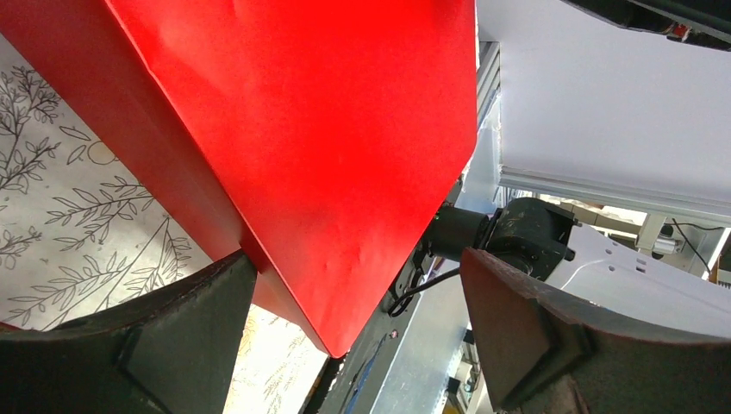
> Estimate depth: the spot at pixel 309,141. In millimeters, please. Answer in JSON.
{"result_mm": 130}
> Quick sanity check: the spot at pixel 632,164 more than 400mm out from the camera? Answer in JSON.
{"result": true}
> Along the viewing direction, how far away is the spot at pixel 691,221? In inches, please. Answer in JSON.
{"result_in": 25}
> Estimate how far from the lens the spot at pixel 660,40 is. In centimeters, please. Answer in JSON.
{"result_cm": 47}
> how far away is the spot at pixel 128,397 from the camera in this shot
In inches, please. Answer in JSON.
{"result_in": 3}
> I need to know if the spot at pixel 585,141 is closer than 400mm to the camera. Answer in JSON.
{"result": false}
